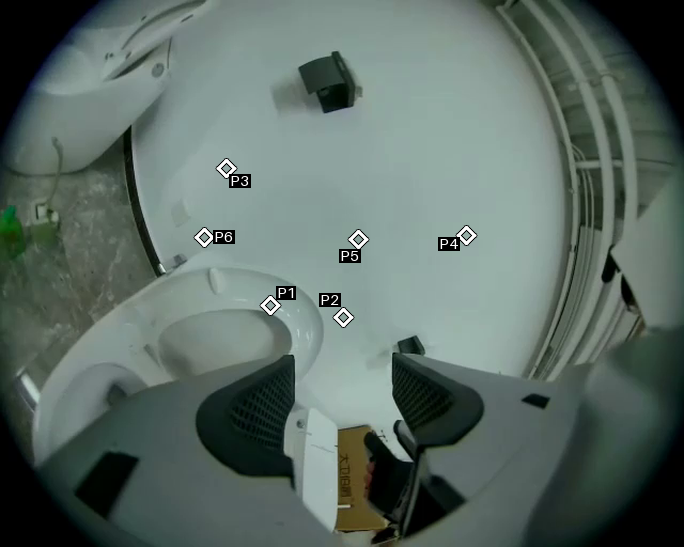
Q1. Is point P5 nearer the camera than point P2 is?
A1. yes

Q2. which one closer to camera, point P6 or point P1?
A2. point P1

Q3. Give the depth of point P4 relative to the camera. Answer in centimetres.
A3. 56.3 cm

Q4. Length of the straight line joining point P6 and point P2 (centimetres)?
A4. 65.4 cm

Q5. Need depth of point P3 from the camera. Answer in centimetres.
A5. 44.0 cm

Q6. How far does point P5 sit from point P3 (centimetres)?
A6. 55.3 cm

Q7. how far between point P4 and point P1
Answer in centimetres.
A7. 73.2 cm

